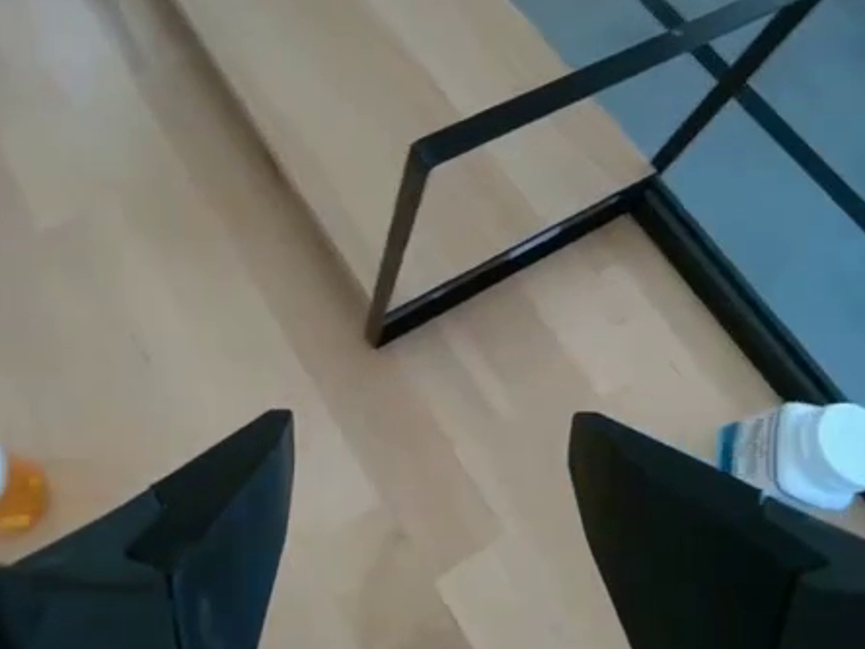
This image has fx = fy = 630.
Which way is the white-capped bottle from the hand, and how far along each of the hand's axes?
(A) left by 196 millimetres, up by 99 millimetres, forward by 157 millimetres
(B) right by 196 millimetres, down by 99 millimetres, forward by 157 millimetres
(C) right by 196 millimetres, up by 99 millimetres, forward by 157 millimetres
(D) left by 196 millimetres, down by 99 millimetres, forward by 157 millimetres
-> B
